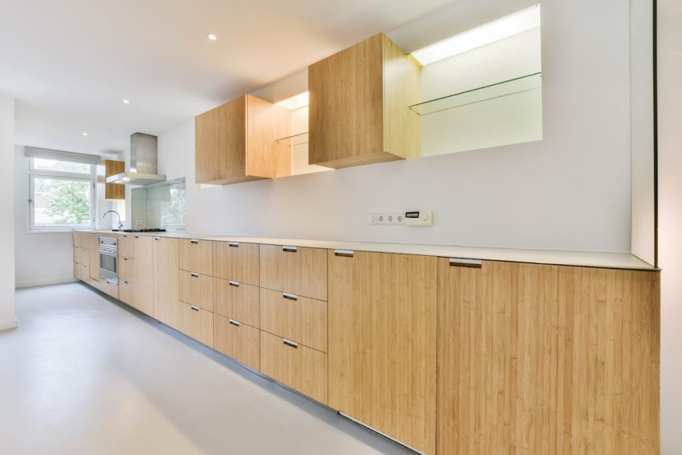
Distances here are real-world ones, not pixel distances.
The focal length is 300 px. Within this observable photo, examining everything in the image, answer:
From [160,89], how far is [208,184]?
1.05 metres

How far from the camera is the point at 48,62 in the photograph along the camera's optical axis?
257cm

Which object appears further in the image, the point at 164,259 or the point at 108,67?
the point at 164,259

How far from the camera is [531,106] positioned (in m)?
1.68

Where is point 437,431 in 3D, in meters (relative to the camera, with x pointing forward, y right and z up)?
(1.39, 0.44, -0.94)

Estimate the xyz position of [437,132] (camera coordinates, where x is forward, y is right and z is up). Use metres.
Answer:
(2.01, 0.64, 0.63)

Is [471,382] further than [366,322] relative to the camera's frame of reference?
No

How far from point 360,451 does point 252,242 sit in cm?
150

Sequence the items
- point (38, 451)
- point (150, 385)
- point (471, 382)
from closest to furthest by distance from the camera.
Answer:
point (471, 382) < point (38, 451) < point (150, 385)

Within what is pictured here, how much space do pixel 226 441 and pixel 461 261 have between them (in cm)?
155

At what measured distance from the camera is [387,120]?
6.09 feet

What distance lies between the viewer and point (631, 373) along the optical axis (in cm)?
101

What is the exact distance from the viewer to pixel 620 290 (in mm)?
1018

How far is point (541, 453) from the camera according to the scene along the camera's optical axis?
1.15 metres

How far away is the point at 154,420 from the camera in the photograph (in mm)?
1774

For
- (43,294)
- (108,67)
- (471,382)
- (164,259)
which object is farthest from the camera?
(43,294)

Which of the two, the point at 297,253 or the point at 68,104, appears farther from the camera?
the point at 68,104

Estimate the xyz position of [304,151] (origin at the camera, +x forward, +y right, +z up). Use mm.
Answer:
(2852, -351, 721)

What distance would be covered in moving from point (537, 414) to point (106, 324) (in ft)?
13.7

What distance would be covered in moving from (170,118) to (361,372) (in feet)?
13.3

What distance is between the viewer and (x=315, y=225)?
261cm

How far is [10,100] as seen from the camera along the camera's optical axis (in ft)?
10.7

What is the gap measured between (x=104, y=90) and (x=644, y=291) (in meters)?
4.38
